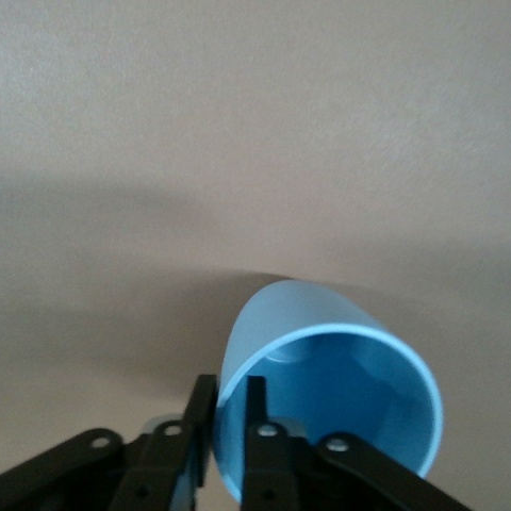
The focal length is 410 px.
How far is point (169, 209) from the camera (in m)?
0.22
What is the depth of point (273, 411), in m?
0.20
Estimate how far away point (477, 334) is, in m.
0.23
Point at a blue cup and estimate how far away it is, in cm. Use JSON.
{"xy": [340, 373], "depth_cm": 21.3}
